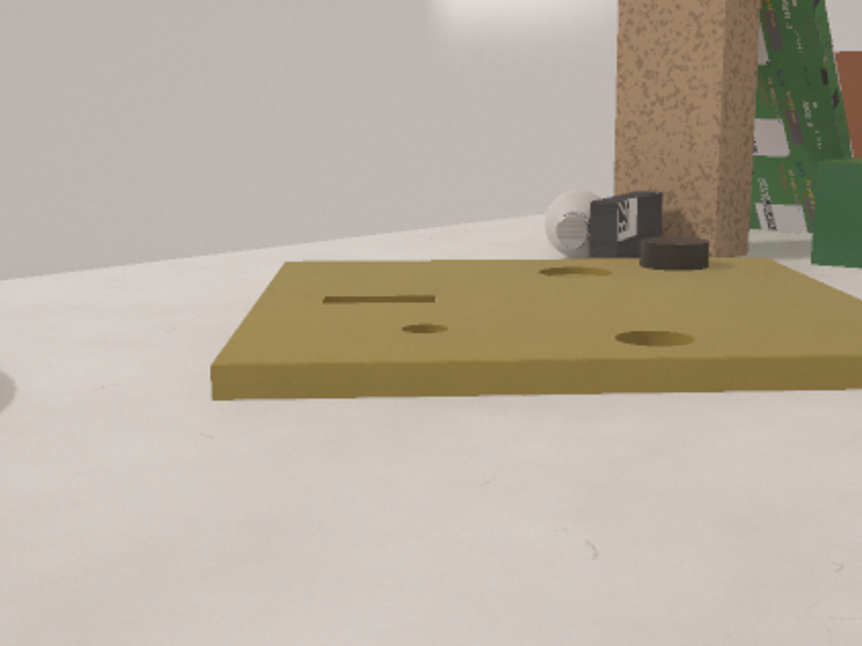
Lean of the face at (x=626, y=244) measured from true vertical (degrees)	0 degrees
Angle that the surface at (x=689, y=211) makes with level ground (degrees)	90 degrees
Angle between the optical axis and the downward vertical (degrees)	80 degrees
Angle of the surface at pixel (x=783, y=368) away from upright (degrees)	1 degree
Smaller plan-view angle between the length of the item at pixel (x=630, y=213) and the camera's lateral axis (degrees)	62 degrees
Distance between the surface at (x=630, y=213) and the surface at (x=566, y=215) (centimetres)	3.6 centimetres
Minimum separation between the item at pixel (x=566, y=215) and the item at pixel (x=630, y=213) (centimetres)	1.0 centimetres
